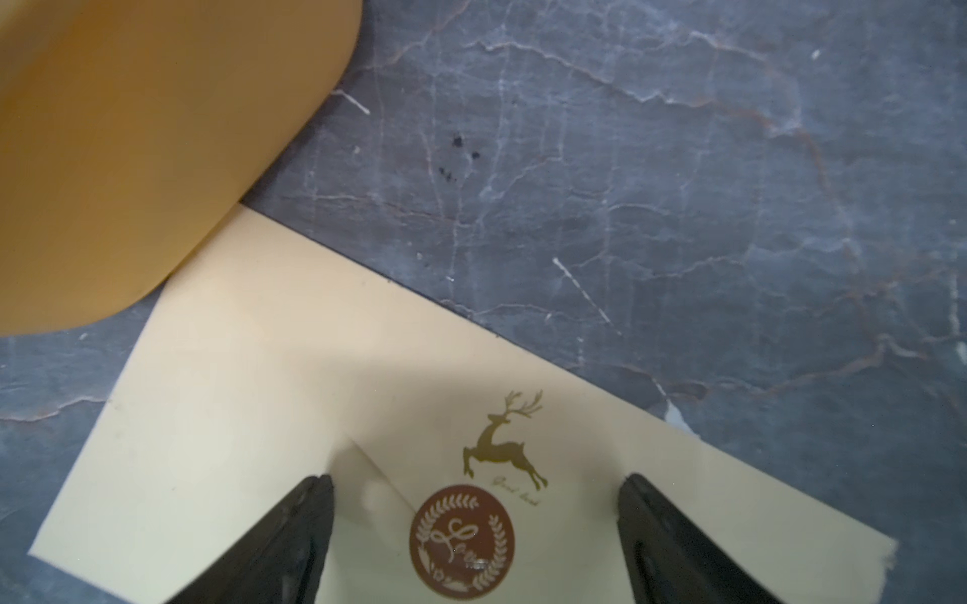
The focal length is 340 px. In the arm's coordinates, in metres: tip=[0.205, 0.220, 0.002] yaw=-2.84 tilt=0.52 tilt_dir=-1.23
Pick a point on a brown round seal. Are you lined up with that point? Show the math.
Brown round seal: at (461, 531)
Where the gripper would land: (476, 487)
Gap right in the picture: about -0.005 m
Gap up in the picture: about -0.012 m
Picture right, in the arm's axes = (cos(yaw), sin(yaw)) = (cos(-2.84), sin(-2.84)) = (-0.955, -0.297)
Picture up, in the arm's axes = (-sin(yaw), cos(yaw)) = (0.297, -0.955)
Move = gap right * picture right + gap up * picture up = -0.005 * (-0.955, -0.297) + (-0.012) * (0.297, -0.955) = (0.001, 0.013) m
Target = tip + move = (0.205, 0.220) + (0.001, 0.013) = (0.206, 0.233) m
Distance to move = sqrt(0.001^2 + 0.013^2) = 0.013 m
Lined up (within 0.02 m)? 0.013 < 0.02, so yes
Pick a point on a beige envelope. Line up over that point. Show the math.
Beige envelope: at (297, 370)
Where the gripper would land: (476, 487)
Gap right in the picture: about -0.053 m
Gap up in the picture: about 0.031 m
Picture right, in the arm's axes = (cos(yaw), sin(yaw)) = (cos(-2.84), sin(-2.84)) = (-0.955, -0.297)
Picture up, in the arm's axes = (-sin(yaw), cos(yaw)) = (0.297, -0.955)
Move = gap right * picture right + gap up * picture up = -0.053 * (-0.955, -0.297) + 0.031 * (0.297, -0.955) = (0.060, -0.014) m
Target = tip + move = (0.205, 0.220) + (0.060, -0.014) = (0.265, 0.206) m
Distance to move = sqrt(0.060^2 + (-0.014)^2) = 0.062 m
Lined up already (within 0.02 m)? 0.062 >= 0.02, so no
